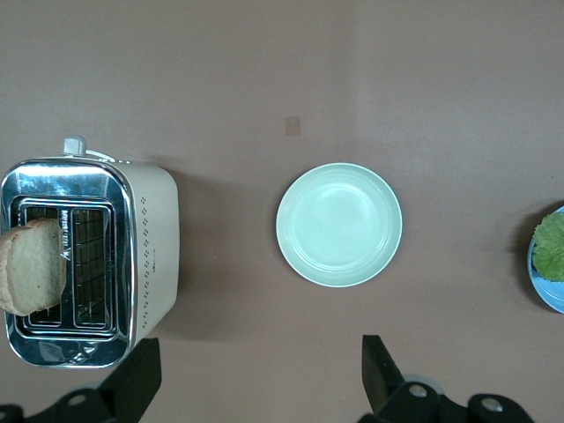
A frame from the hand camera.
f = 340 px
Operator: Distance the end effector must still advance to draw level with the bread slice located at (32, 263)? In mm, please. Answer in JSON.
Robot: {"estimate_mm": 206}
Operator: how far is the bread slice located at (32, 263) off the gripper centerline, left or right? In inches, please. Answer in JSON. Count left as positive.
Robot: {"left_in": 10.5}
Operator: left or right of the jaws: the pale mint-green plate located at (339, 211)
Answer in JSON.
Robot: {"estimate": "right"}
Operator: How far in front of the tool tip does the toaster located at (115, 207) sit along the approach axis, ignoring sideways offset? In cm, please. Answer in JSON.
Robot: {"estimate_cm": 21.9}
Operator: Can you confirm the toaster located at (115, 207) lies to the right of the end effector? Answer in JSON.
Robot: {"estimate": false}
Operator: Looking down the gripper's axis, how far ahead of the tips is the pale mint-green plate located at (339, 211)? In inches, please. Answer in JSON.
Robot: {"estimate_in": 15.5}
